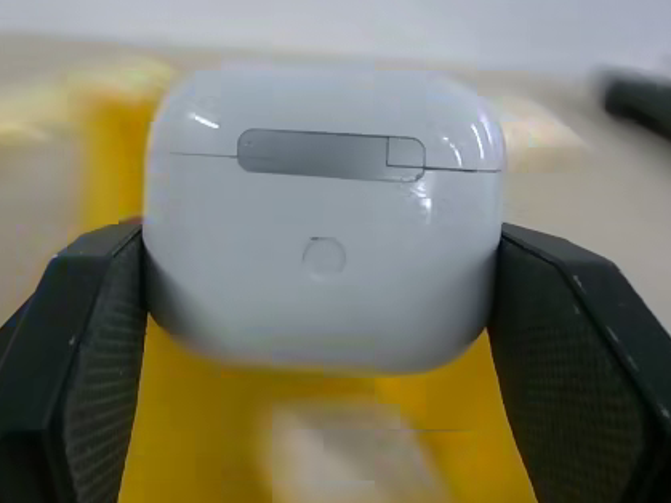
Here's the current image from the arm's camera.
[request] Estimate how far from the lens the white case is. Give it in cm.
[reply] roughly 8.6 cm
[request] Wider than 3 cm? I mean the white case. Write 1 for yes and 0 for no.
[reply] 1
